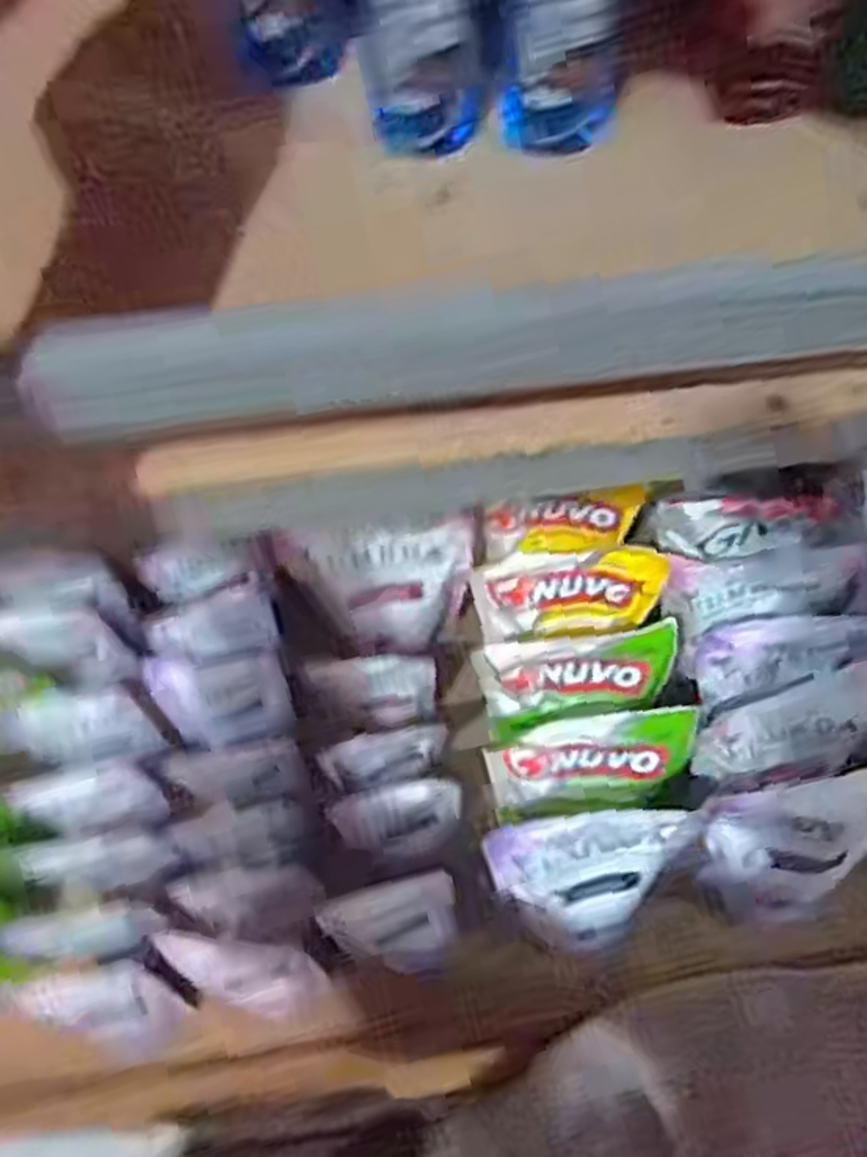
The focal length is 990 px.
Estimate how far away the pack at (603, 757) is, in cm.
65.3
